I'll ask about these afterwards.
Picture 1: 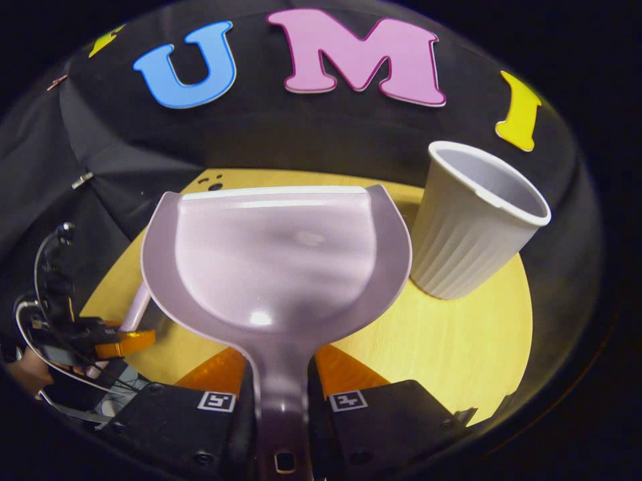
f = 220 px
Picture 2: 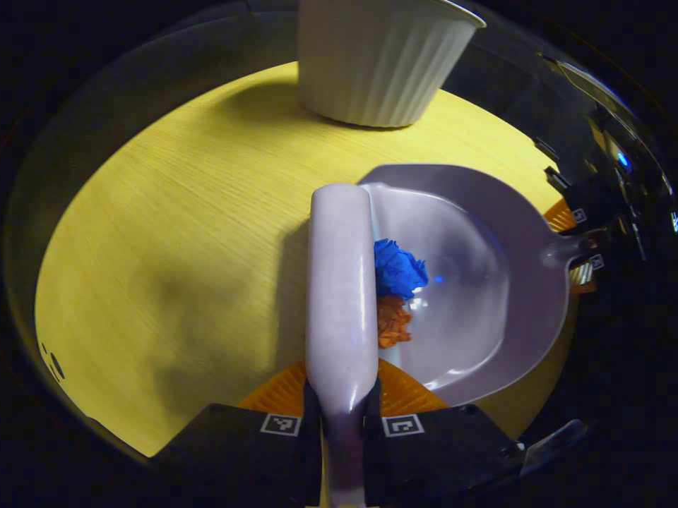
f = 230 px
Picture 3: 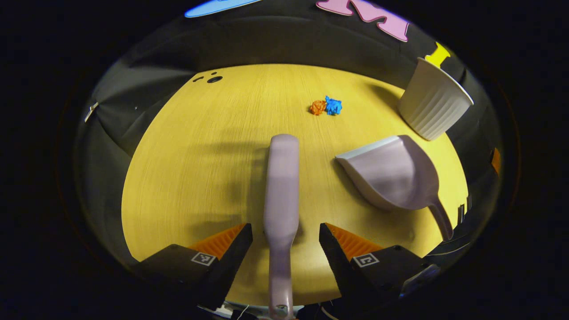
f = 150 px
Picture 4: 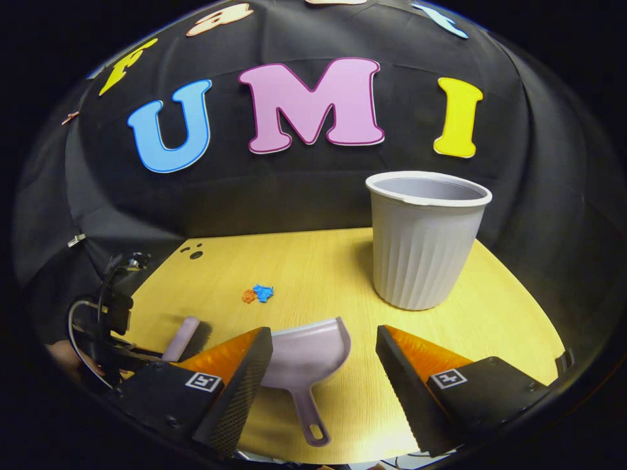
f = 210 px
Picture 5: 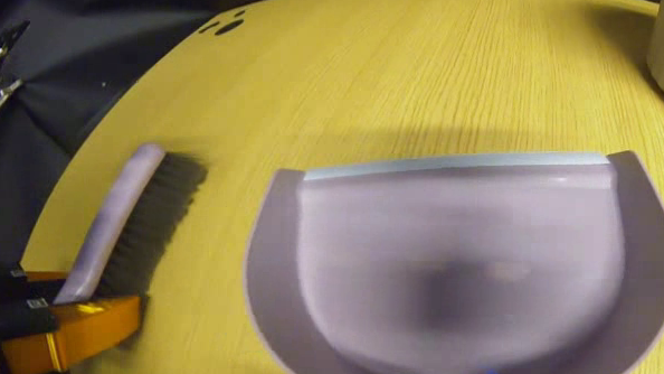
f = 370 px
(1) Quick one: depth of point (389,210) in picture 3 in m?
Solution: 0.176
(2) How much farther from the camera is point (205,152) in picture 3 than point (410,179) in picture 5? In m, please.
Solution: 0.061
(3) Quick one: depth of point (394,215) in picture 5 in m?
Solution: 0.164
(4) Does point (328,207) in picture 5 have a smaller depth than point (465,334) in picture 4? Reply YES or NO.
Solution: YES
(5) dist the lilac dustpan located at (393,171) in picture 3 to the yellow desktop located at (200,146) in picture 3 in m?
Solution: 0.370
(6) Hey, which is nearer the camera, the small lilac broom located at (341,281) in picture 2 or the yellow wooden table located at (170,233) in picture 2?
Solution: small lilac broom
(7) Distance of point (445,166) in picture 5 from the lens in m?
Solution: 0.157
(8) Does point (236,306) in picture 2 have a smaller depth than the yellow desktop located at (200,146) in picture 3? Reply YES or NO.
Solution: YES
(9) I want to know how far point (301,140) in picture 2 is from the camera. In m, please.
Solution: 0.237
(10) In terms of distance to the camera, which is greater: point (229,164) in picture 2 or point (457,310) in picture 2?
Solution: point (229,164) in picture 2
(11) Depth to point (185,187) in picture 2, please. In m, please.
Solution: 0.211
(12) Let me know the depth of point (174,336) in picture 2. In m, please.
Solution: 0.159
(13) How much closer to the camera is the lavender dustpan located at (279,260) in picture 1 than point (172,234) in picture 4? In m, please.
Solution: 0.560
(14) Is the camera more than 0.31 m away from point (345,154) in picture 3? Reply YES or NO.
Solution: NO
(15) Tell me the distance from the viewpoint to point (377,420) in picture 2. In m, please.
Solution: 0.063
